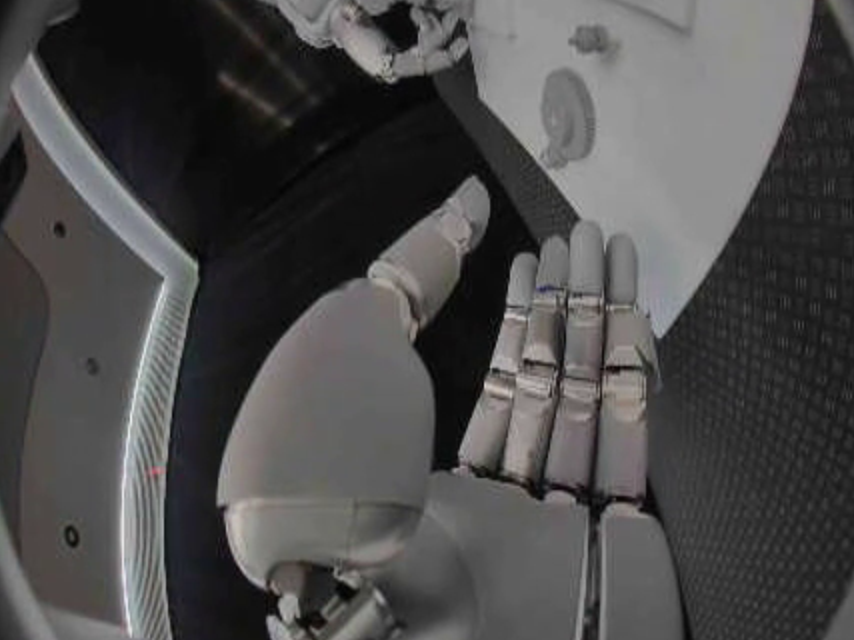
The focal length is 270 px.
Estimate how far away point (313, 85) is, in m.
1.075
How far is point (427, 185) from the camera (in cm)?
116.8
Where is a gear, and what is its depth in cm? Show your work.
Position in the image: (567, 107)
Edge pixels: (568, 69), (568, 163)
Size in pixels = 163 − 69 = 94 px
Actual size ≈ 6.4 cm
Distance from the camera = focal length × actual size / size in pixels = 270 × 6.4 / 94 = 18.4 cm
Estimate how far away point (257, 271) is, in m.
1.209
